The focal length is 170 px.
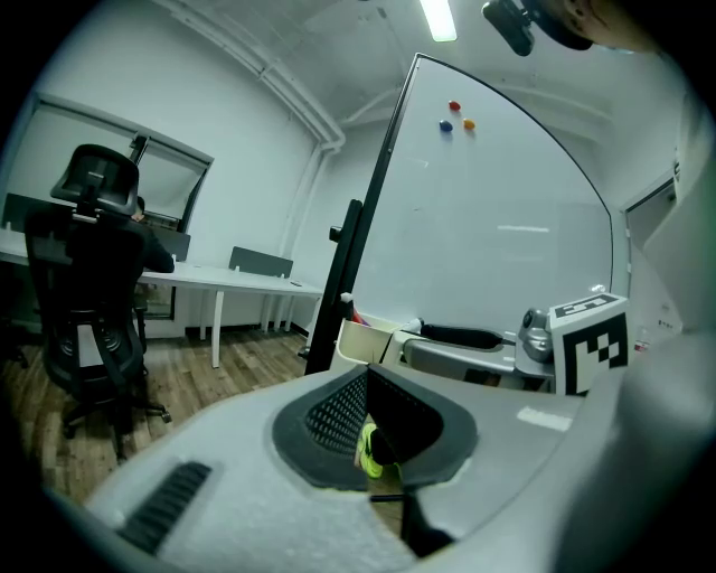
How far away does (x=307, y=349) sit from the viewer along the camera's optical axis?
0.864 feet

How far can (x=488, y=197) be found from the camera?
0.843 feet

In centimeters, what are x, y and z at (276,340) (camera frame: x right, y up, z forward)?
(-106.4, -69.8, 192.5)

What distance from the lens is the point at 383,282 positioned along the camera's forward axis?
0.856 ft

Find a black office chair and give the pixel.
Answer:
[95,257]

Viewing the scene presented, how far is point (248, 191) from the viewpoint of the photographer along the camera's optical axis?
1517 mm

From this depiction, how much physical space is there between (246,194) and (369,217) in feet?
6.540

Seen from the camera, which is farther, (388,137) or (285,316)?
(285,316)

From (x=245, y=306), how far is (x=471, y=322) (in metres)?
2.238

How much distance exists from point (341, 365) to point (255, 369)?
1.610m

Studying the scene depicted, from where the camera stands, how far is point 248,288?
3.958 ft

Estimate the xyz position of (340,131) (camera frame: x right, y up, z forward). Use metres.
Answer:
(-0.289, 2.069, 1.801)

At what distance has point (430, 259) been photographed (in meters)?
0.260

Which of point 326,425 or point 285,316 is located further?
point 285,316

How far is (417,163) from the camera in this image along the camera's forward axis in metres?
0.252

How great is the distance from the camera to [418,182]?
254mm

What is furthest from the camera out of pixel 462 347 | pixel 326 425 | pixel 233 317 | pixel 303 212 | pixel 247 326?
pixel 303 212

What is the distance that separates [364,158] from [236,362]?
9.199 ft
